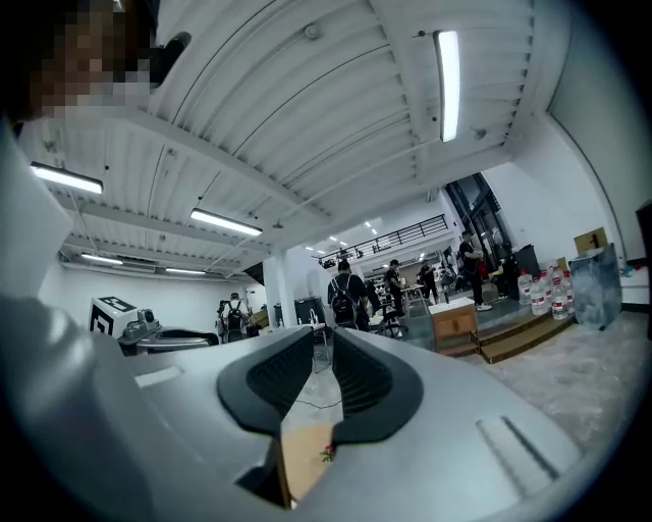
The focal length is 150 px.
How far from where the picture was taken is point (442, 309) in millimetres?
1780

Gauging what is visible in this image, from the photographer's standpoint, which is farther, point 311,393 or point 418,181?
point 418,181

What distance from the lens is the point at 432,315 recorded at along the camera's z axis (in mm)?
1787

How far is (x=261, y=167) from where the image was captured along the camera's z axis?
170.5 cm

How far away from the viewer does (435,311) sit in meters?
1.817

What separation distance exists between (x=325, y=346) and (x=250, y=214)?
3020 millimetres

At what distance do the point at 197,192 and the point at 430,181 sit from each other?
3.706 metres

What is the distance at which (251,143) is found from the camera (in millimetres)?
1343

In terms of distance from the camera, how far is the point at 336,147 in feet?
5.355

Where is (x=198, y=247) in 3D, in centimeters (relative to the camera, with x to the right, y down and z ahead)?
(-322.8, -22.4, 326.0)

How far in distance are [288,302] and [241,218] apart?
2.164 metres

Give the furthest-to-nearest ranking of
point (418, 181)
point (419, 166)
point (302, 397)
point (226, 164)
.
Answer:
1. point (418, 181)
2. point (419, 166)
3. point (302, 397)
4. point (226, 164)

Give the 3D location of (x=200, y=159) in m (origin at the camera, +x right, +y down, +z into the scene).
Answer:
(-1.267, -0.979, 1.148)

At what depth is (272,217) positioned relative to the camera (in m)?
2.862

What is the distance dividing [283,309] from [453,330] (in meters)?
3.374

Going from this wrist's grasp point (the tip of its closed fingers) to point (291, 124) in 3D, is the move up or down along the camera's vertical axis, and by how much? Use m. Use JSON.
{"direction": "up", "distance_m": 1.374}

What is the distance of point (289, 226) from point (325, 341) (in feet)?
8.499

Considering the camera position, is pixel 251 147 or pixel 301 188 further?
pixel 301 188

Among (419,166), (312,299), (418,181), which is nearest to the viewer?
(419,166)

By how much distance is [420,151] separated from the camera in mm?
1637

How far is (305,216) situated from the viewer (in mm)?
3104

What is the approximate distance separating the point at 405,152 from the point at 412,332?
291.6cm

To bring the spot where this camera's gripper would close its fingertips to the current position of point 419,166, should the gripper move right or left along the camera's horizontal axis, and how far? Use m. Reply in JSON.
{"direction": "right", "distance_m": 1.469}

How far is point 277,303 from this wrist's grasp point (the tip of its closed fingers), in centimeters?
439.6

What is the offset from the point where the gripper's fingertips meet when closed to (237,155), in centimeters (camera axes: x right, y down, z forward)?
(-99.0, -120.2, 132.9)

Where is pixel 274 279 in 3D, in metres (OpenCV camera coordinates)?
(-1.460, 0.686, 4.284)

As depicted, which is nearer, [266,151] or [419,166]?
[266,151]
